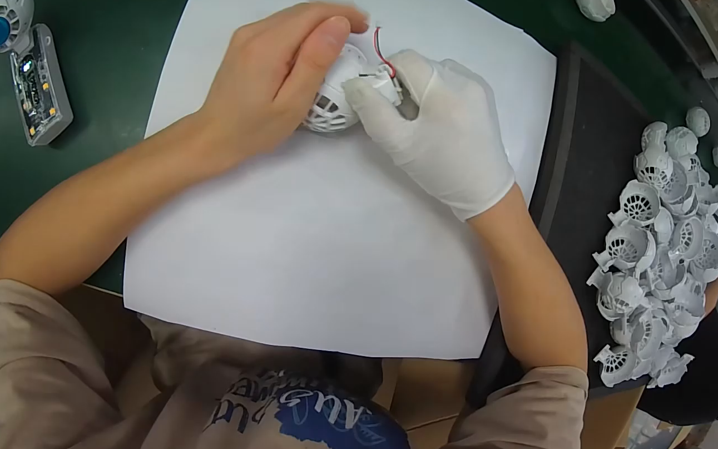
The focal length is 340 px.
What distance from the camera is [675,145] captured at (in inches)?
13.20

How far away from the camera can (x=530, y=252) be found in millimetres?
252

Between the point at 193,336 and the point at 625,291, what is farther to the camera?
the point at 193,336

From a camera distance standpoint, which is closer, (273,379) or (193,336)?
(273,379)

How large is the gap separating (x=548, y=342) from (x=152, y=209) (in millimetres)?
344

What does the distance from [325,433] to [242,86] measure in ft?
0.811

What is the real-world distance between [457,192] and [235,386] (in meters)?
0.262

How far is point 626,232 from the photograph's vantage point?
1.183ft

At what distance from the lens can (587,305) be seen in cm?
36.6

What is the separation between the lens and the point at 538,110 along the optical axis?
1.041 feet

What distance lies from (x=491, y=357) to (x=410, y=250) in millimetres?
156

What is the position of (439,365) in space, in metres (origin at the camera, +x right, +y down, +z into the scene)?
(0.098, 0.174, 0.389)

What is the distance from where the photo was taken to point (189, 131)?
197 millimetres

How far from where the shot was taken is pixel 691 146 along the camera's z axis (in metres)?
0.315

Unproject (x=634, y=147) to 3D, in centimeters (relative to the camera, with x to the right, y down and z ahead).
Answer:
(39.0, -10.4, 36.2)

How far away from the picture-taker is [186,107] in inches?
9.00

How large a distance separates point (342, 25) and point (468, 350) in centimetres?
32.8

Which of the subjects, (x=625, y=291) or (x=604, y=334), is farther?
(x=604, y=334)

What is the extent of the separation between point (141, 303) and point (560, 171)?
419 millimetres

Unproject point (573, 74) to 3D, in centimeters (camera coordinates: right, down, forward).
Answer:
(23.6, -16.3, 29.6)

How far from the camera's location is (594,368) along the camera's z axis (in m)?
0.365
